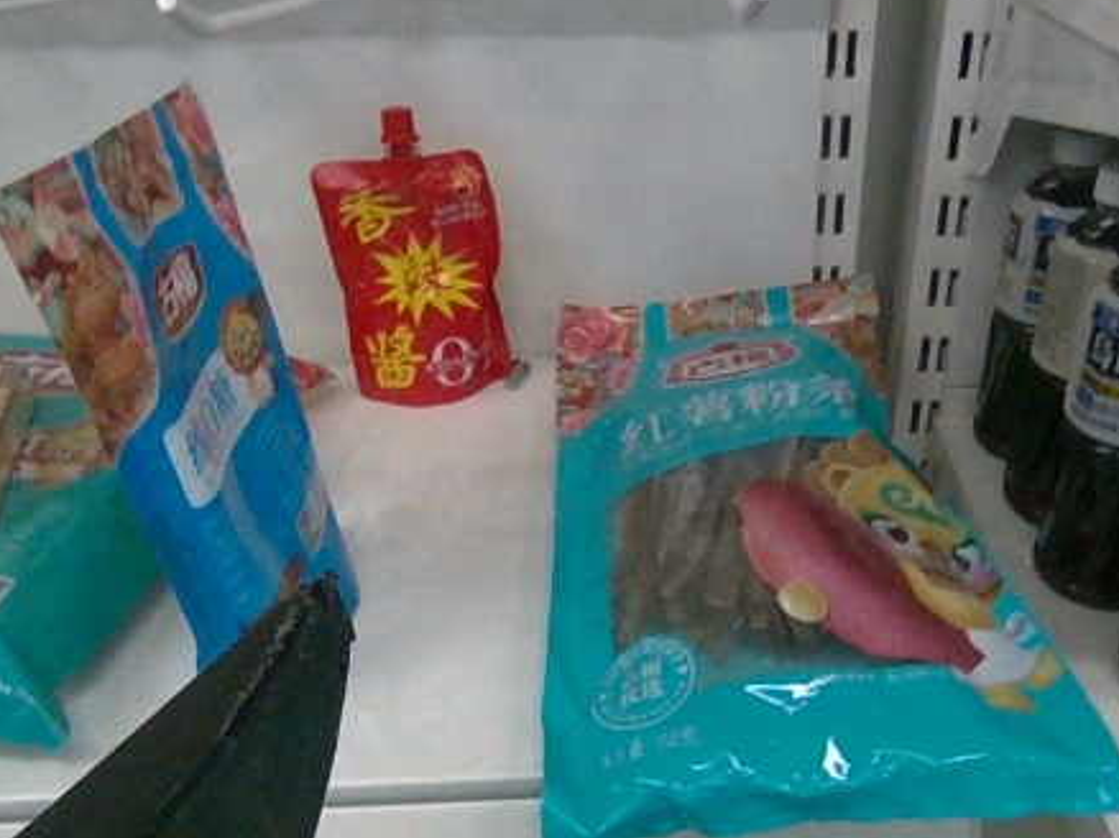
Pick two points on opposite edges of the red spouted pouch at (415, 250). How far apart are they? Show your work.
Physical span ≈ 17.4 cm
Edge pixels: (384, 111), (450, 400)
Span in the image = √((450 - 384)² + (400 - 111)²) = 296 px
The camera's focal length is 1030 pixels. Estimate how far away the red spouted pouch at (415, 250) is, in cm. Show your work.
Depth = focal length · physical span / span in the image = 1030 · 17.4 / 296 = 60.5 cm
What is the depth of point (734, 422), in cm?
51.4
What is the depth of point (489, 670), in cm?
42.9
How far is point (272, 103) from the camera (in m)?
0.590
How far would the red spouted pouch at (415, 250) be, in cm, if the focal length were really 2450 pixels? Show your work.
Depth = focal length · physical span / span in the image = 2450 · 17.4 / 296 = 144.0 cm
